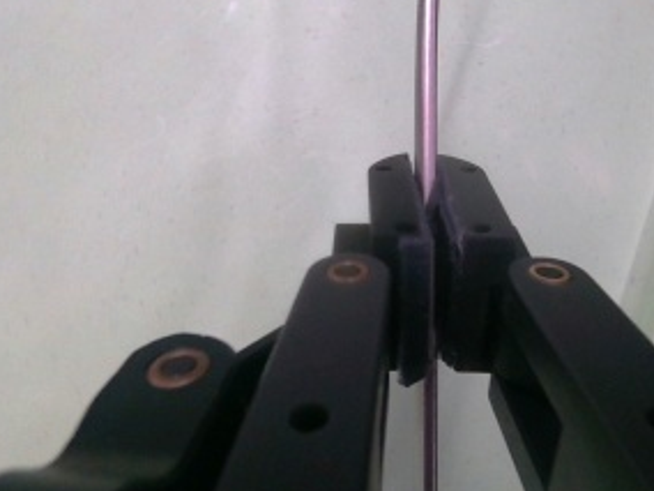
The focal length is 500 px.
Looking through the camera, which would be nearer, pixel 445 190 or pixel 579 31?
pixel 445 190

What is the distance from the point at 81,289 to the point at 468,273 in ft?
0.377

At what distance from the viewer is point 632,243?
0.154 meters

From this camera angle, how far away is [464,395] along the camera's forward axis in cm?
14.7

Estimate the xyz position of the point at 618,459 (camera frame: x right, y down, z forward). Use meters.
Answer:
(0.030, 0.022, 0.047)

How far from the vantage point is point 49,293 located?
5.92 inches

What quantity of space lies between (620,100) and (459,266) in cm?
12.2

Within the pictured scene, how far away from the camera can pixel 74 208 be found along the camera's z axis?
0.154m

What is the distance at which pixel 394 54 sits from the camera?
0.162m

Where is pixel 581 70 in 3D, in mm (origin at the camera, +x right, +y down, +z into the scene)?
(88, -60, 162)

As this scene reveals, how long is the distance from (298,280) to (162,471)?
10.1 centimetres

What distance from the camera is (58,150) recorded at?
156 millimetres

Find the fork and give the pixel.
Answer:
(427, 74)

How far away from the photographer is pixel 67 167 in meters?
0.155

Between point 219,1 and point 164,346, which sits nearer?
point 164,346

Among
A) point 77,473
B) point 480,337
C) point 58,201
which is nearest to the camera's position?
point 77,473

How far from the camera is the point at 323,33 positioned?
0.162 m
